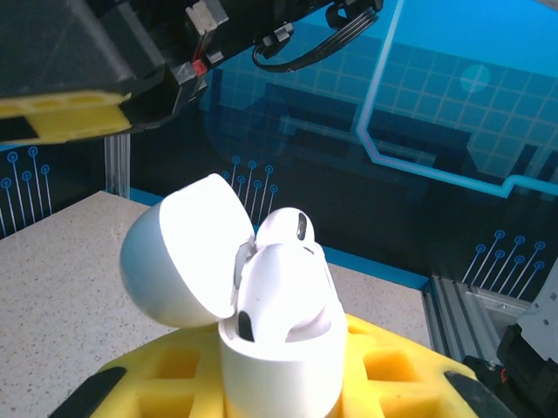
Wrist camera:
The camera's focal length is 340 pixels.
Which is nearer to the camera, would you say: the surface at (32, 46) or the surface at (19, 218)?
the surface at (32, 46)
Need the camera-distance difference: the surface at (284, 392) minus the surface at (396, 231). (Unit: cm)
-63.7 centimetres
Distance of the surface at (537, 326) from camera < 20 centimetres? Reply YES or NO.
NO
